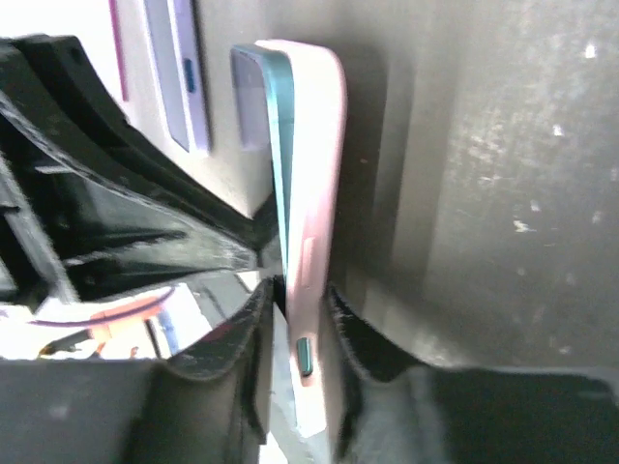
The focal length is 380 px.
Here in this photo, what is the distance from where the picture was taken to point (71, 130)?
5.32 inches

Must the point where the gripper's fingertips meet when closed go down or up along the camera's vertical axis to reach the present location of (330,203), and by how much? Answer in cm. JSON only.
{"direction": "up", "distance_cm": 2.9}

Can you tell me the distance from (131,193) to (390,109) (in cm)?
10.0

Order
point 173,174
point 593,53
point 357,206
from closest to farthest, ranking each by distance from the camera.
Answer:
point 593,53 < point 357,206 < point 173,174

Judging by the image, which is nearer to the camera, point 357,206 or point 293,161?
point 293,161

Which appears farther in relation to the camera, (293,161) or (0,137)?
(0,137)

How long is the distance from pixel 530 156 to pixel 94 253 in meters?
0.159

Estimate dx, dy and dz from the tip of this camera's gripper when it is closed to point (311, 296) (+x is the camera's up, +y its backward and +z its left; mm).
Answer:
(1, 30, -5)

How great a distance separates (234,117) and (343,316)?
0.143 m

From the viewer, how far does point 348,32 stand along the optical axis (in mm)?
114

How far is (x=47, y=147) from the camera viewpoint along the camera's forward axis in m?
0.126

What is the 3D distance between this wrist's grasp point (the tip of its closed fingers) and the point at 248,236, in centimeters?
4.4

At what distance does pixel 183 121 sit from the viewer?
9.92 inches

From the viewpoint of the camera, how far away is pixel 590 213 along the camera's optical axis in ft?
0.237

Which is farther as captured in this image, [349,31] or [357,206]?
[357,206]

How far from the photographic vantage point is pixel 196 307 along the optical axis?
0.425 m

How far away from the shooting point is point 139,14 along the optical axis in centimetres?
32.0

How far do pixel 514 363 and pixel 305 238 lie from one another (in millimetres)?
64

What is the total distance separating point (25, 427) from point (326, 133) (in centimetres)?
8.3

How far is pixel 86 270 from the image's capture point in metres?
0.163

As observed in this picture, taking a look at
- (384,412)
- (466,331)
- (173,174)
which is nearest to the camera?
(384,412)

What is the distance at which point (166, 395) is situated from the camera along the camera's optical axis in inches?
1.41

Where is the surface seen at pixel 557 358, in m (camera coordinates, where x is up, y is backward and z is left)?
(-0.028, -0.086, -0.057)

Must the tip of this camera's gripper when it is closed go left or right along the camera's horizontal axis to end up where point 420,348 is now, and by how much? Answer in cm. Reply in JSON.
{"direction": "right", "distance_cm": 4.1}

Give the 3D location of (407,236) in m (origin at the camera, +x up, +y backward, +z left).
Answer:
(0.000, -0.117, -0.030)

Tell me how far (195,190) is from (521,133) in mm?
135

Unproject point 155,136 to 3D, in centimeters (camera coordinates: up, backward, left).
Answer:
(10.5, -40.0, 16.4)
